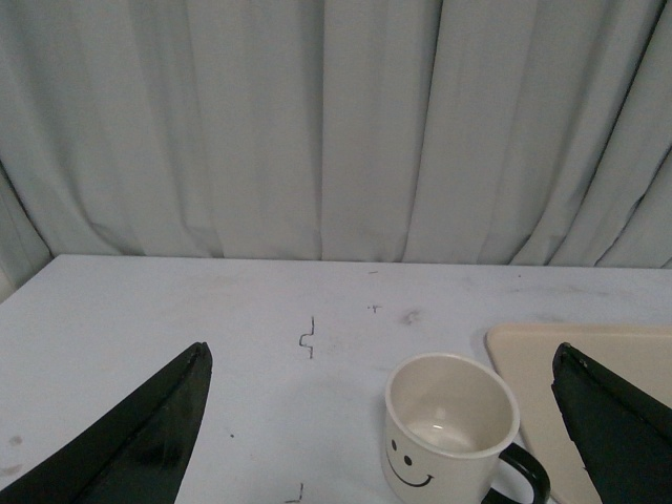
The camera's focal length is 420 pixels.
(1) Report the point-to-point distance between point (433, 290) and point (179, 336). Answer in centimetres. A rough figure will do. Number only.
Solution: 33
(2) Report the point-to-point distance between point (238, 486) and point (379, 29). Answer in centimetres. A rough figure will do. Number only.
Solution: 44
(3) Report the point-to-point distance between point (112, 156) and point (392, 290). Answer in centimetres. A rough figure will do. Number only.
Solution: 39
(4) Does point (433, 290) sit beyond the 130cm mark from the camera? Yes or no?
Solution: no
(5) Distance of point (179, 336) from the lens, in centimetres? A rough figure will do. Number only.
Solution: 48
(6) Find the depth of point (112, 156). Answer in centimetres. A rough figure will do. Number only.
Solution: 52
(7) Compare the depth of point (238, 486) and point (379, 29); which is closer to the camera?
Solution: point (238, 486)
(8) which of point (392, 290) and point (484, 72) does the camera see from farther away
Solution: point (392, 290)
